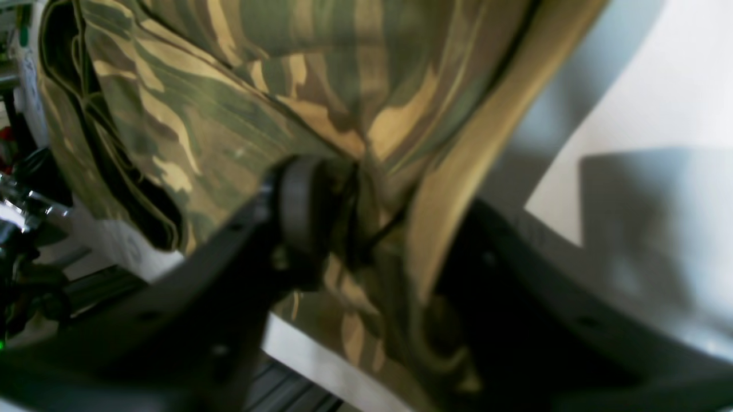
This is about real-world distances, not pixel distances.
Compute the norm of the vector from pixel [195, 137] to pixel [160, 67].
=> 3.8 cm or so.
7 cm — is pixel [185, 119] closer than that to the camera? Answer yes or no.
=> No.
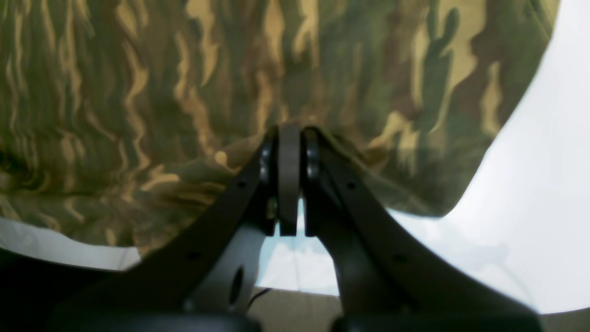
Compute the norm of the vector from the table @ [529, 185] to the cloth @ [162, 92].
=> 27.0 cm or so.
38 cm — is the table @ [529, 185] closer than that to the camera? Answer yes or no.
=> Yes.
